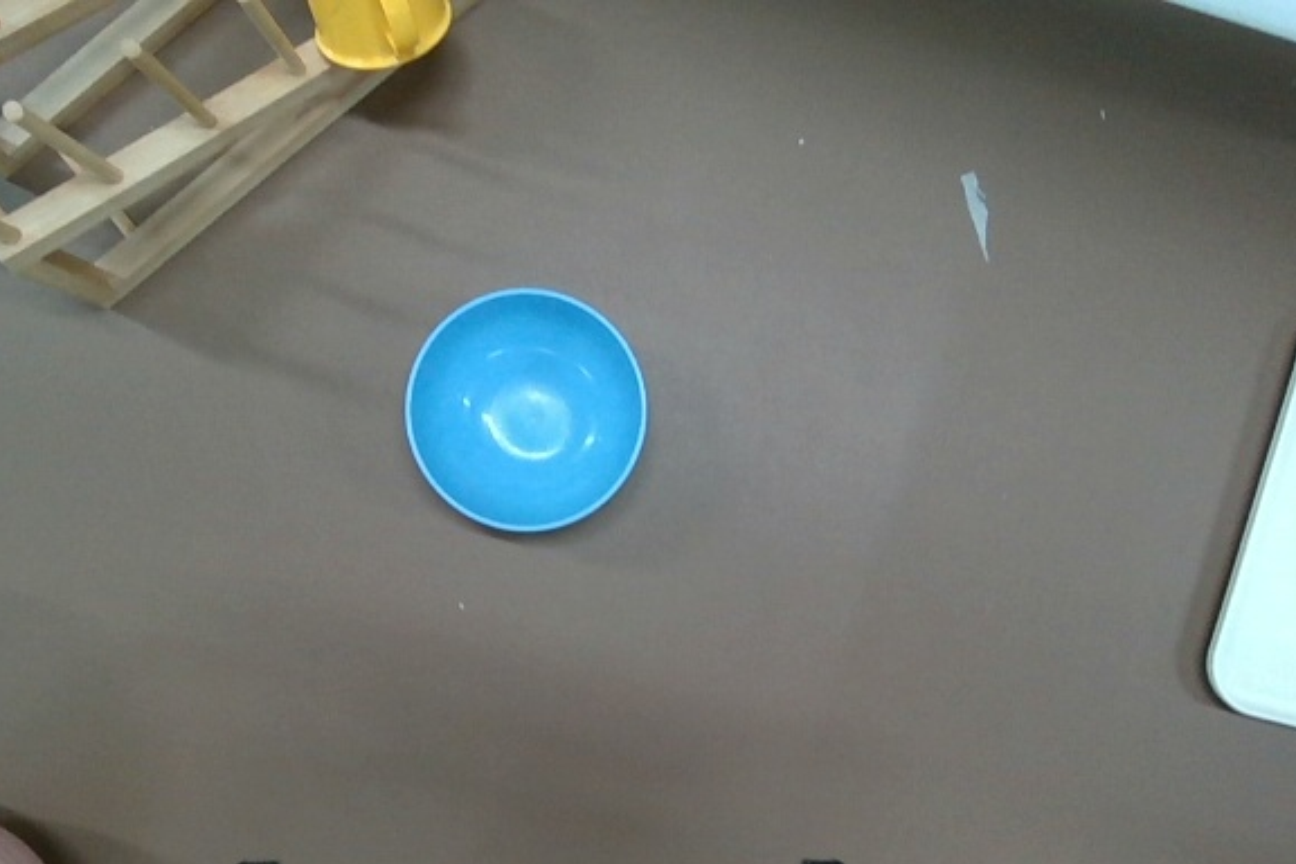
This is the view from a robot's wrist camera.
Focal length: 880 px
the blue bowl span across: 0.135m.
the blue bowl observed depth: 0.522m.
